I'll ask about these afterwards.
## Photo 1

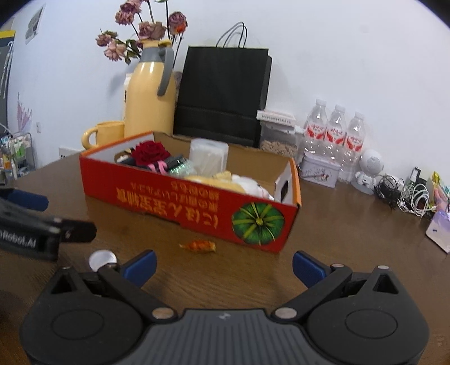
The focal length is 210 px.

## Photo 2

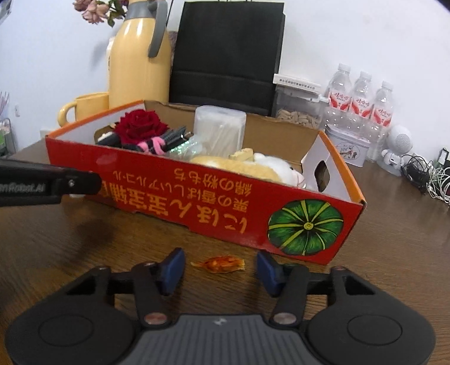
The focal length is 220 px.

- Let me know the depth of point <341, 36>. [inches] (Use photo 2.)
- Somewhere near 16.6 inches.
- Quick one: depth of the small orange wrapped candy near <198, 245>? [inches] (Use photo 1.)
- It's roughly 8.8 inches from the lens.
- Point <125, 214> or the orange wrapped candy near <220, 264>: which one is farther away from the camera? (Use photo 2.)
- Point <125, 214> is further away.
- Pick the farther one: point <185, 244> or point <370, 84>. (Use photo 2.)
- Point <370, 84>.
